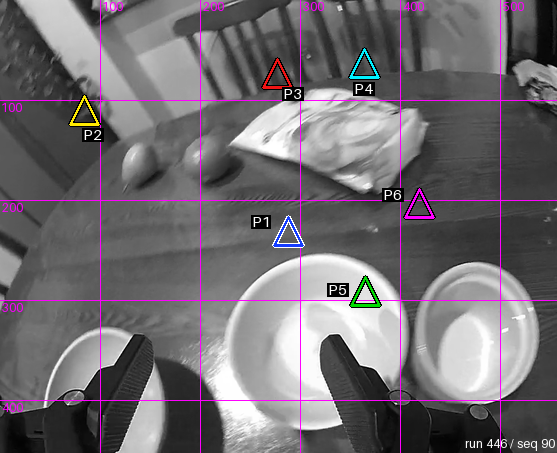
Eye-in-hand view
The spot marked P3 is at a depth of 1019 mm.
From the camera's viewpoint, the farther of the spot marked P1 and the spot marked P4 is the spot marked P4.
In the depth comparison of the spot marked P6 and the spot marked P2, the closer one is the spot marked P6.
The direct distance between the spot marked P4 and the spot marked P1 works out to 965 mm.
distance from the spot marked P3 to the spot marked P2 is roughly 852 mm
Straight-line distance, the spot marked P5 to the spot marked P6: 129 mm.
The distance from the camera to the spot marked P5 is 186 mm.
